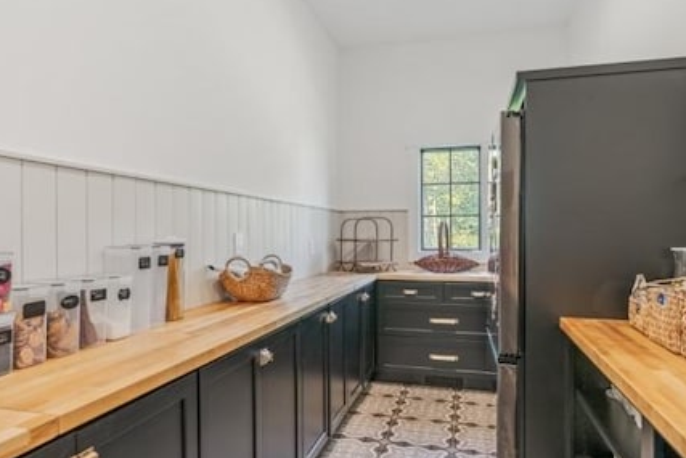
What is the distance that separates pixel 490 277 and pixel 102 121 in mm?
2815

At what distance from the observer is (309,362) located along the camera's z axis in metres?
2.30

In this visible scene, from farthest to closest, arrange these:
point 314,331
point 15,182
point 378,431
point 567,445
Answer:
1. point 378,431
2. point 314,331
3. point 567,445
4. point 15,182

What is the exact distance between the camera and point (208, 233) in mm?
2435

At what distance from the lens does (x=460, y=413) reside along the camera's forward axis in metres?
3.29

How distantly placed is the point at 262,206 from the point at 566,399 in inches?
77.6

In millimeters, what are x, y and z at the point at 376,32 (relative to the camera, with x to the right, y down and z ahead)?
(298, -1770, 4515)

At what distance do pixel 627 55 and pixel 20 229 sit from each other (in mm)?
2997

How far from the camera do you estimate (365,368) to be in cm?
358

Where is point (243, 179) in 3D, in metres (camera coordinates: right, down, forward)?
(-0.58, -0.29, 2.87)

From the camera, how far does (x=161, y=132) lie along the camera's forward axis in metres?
2.08

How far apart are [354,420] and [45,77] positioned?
8.34ft

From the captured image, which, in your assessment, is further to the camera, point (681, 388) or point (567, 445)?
point (567, 445)

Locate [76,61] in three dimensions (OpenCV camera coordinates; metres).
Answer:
(-0.89, -0.55, 1.62)

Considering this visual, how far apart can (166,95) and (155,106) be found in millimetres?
106

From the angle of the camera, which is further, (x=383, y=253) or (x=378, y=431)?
(x=383, y=253)

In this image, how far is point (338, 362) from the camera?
9.31 ft

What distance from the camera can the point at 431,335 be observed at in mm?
3819

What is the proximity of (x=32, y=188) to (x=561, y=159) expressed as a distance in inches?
72.5

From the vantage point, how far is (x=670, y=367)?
4.31ft

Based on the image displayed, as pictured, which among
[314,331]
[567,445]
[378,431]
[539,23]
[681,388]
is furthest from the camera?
[539,23]

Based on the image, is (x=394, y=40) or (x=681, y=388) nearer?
(x=681, y=388)

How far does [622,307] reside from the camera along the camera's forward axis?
1928mm
